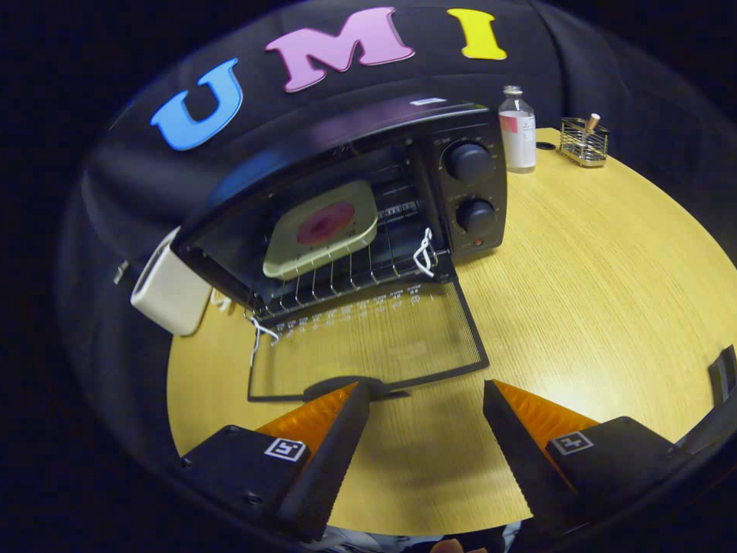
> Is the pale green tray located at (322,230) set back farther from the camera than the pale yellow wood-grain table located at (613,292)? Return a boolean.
true
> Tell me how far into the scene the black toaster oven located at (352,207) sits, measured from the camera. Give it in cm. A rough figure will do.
about 32 centimetres
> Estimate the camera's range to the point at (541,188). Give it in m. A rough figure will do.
about 0.31 metres
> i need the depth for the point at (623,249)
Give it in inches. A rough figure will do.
about 7 inches
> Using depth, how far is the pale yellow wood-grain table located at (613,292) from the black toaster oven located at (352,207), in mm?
about 336 millimetres
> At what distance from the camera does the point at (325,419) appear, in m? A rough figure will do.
about 0.10 metres
